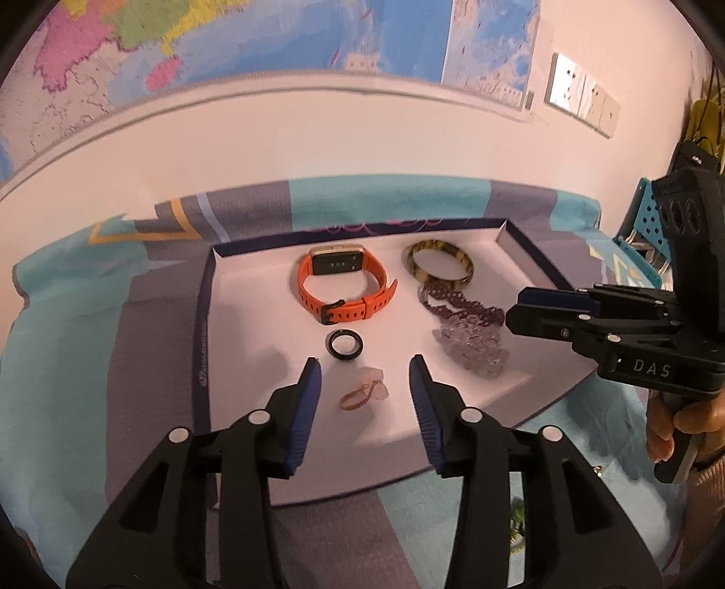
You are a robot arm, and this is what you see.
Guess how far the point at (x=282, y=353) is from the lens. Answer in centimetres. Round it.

17 cm

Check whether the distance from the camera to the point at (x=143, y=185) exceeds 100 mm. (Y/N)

Y

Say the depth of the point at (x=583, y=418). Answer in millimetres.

148 mm

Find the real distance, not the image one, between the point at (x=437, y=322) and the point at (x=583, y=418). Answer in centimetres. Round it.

15 cm

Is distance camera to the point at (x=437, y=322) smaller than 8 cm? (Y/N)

N

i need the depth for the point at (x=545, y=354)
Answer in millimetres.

188 mm

